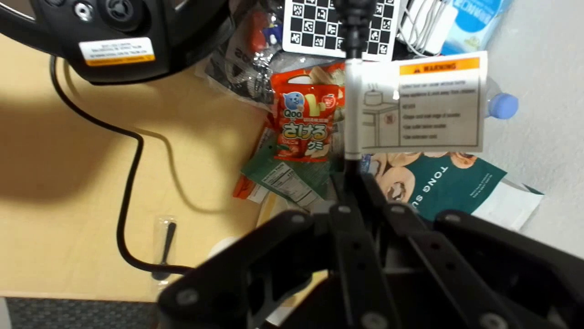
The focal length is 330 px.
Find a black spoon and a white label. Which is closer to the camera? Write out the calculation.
Black spoon: at (159, 275), depth ≈ 67.5 cm
White label: at (106, 53), depth ≈ 27.0 cm
Depths: 27.0 < 67.5
Closer to the camera: white label
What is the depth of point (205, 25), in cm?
30.2
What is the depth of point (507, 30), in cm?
62.8
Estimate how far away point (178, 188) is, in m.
0.620
